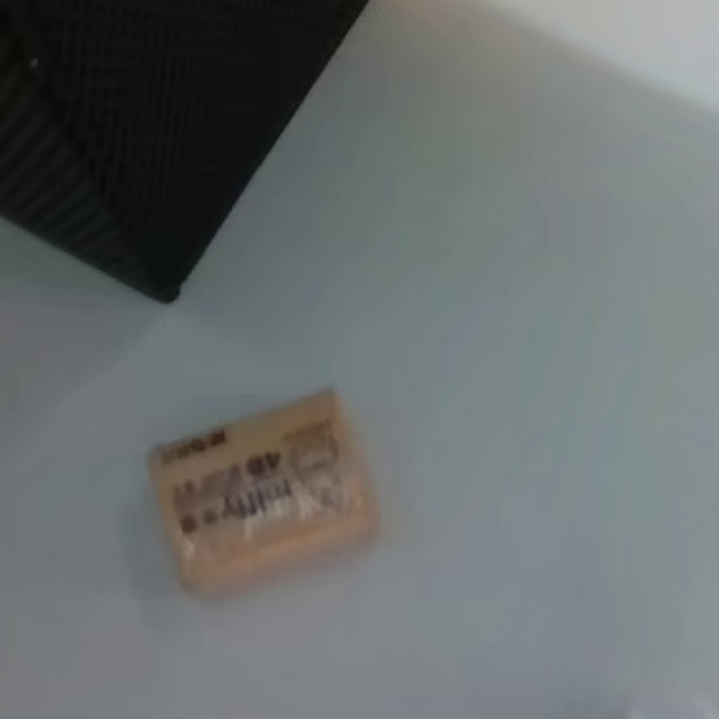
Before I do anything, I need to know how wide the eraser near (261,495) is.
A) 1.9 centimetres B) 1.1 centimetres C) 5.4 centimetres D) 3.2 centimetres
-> D) 3.2 centimetres
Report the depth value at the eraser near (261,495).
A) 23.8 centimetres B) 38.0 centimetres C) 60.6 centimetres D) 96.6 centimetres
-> A) 23.8 centimetres
